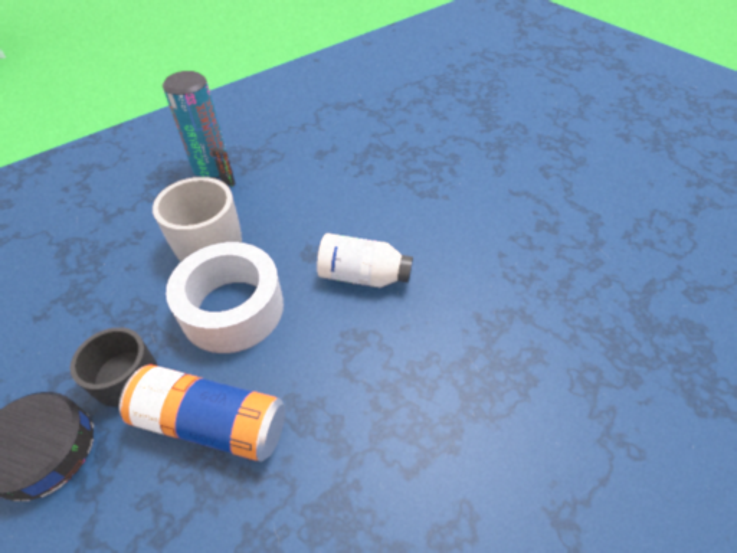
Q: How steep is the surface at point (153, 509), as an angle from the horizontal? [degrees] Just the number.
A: 0
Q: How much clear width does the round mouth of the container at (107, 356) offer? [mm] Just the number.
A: 55
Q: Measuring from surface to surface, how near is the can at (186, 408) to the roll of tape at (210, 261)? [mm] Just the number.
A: 42
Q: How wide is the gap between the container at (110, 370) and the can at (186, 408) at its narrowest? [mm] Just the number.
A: 5
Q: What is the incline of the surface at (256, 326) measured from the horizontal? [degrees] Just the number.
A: 90
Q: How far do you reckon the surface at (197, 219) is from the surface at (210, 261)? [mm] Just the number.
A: 107
